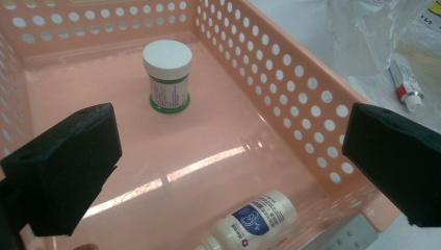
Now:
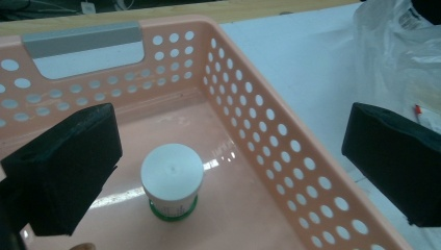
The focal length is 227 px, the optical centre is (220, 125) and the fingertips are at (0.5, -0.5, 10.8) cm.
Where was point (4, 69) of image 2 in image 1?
out of view
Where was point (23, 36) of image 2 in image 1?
out of view
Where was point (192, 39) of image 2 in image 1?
out of view
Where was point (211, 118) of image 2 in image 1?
[206, 55]
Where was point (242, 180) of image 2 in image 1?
[229, 92]
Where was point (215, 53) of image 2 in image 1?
out of view
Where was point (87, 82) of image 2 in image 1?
[100, 10]
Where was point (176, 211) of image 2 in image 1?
[171, 97]
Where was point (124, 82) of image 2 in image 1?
[129, 16]
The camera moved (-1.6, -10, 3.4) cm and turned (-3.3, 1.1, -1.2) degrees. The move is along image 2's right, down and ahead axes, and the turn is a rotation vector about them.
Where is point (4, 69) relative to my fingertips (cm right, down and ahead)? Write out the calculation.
Same point in image 1: out of view, so can't triangulate
Depth by eye ≈ 15.6 cm
Right of the camera ≈ -15.0 cm
Down from the camera ≈ -3.9 cm
Offset = (right, down, depth) − fingertips = (-15.0, -3.9, 15.6) − (0.5, -0.5, 10.8) = (-15.5, -3.4, 4.8) cm
Would closing now pinch that exact spot? no
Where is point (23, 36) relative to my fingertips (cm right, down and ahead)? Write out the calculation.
Same point in image 1: out of view, so can't triangulate
Depth by eye ≈ 15.6 cm
Right of the camera ≈ -13.7 cm
Down from the camera ≈ -6.1 cm
Offset = (right, down, depth) − fingertips = (-13.7, -6.1, 15.6) − (0.5, -0.5, 10.8) = (-14.2, -5.6, 4.8) cm
Would closing now pinch that exact spot? no
